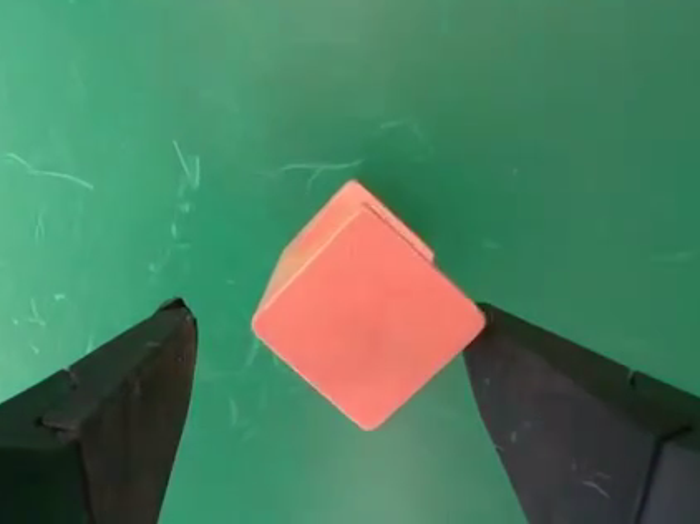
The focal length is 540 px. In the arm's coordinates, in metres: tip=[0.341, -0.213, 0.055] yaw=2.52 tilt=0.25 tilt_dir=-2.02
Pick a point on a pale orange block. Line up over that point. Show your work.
Pale orange block: pixel (365, 325)
Spot straight below the gripper: (334, 325)
Gap right in the picture ≈ 0.005 m
Gap up in the picture ≈ 0.003 m
Picture right, in the arm's axes = (cos(yaw), sin(yaw)) = (cos(2.52), sin(2.52)) = (-0.813, 0.582)
Picture up, in the arm's axes = (-sin(yaw), cos(yaw)) = (-0.582, -0.813)
Move = gap right · picture right + gap up · picture up = 0.005 · (-0.813, 0.582) + 0.003 · (-0.582, -0.813) = (-0.006, 0.000) m
Target = tip + move = (0.341, -0.213) + (-0.006, 0.000) = (0.335, -0.213) m
Length of the move = √((-0.006)² + 0.000²) = 0.006 m
Lined up to begin with (within 0.02 m)? 0.006 < 0.02, so yes
